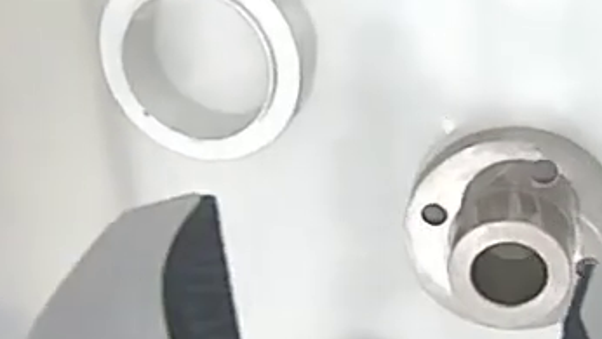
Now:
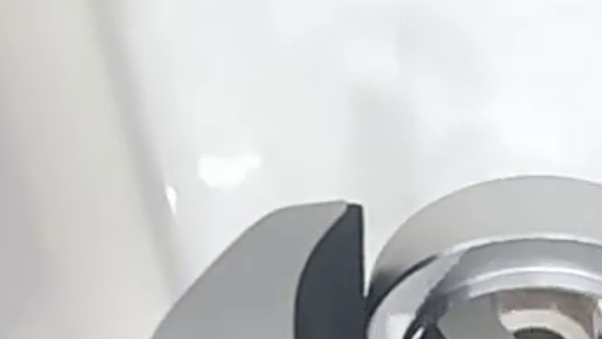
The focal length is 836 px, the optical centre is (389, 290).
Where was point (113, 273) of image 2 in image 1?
[62, 190]
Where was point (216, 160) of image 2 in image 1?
[183, 61]
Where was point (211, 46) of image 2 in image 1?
out of view
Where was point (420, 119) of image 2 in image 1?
[403, 23]
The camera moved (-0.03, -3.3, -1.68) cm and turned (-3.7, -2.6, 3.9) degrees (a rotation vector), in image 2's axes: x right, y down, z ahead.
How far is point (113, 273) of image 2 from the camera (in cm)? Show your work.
Same point in image 1: (62, 190)
Lens distortion: small
Without the rotation = (62, 190) rotated by (3.7, 2.6, -3.9) degrees = (95, 158)
Shift in y = 158 - 273 = -115 px
Pixels from centre = 158 - 290 = -132 px
Depth = (focal length * move down - pixels from centre * move ahead) / shift = (836 * (-3.3) - (-132) * (-1.68)) / (-115) = (-2758.8 - 221.76) / (-115) = -2980.56 / (-115) = 25.9 cm
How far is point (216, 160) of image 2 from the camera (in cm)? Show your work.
Same point in image 1: (183, 61)
Lens distortion: small
Without the rotation = (183, 61) rotated by (3.7, 2.6, -3.9) degrees = (202, 18)
Shift in y = 18 - 160 = -142 px
Pixels from centre = 18 - 290 = -272 px
Depth = (focal length * move down - pixels from centre * move ahead) / shift = (836 * (-3.3) - (-272) * (-1.68)) / (-142) = (-2758.8 - 456.96) / (-142) = -3215.76 / (-142) = 22.6 cm
